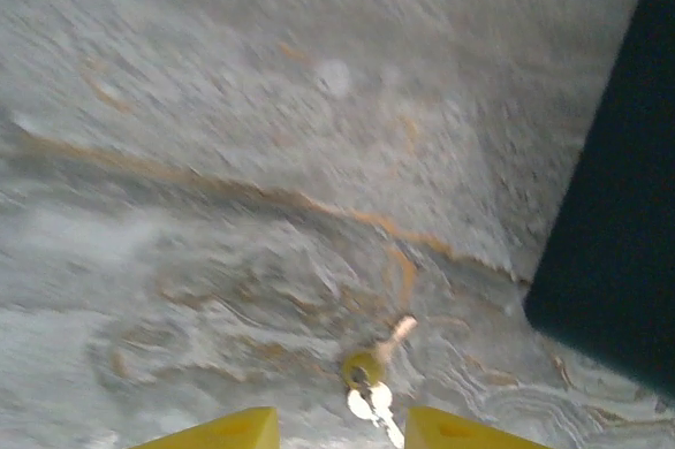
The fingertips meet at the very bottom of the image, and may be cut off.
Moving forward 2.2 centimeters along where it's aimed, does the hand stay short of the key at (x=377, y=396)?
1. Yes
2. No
1
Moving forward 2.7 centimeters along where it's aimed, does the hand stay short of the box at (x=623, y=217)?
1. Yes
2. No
1
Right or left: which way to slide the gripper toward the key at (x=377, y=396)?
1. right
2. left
1
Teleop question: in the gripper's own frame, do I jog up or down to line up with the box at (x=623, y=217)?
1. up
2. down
1
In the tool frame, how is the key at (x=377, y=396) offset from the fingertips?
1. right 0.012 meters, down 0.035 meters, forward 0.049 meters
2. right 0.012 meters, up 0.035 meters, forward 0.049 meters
1
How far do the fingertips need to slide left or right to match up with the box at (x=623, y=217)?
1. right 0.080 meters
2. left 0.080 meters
1
